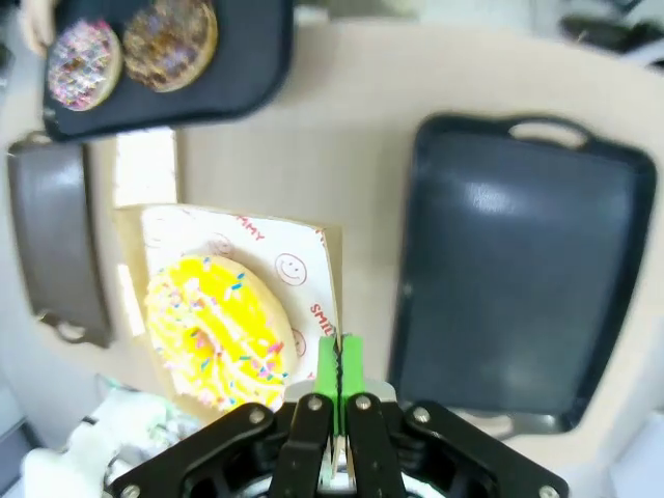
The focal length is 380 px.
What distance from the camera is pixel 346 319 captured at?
1.537 feet

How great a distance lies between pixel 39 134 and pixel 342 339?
2.211 feet

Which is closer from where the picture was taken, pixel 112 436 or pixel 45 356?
pixel 112 436

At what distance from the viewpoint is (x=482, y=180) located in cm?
36.9

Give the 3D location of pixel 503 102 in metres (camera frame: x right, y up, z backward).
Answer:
(0.179, 0.163, -0.341)

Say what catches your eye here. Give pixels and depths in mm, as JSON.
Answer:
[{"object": "yellow donut", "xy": [218, 333], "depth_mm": 176}]

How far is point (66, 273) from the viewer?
1.930 ft

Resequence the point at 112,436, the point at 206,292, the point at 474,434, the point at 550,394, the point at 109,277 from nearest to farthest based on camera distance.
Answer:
1. the point at 474,434
2. the point at 206,292
3. the point at 550,394
4. the point at 109,277
5. the point at 112,436

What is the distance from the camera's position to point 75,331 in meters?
0.630

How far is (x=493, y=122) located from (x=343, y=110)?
15.9cm

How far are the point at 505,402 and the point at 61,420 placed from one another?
3.377 m

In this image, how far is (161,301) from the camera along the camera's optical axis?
0.180 m

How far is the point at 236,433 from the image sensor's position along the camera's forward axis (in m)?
0.093

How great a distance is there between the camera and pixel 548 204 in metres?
0.358

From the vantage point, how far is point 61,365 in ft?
6.612

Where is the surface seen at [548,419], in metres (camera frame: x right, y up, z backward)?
(0.304, -0.228, -0.433)

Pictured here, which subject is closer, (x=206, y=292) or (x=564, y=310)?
(x=206, y=292)

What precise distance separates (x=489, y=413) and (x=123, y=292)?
23.44 inches
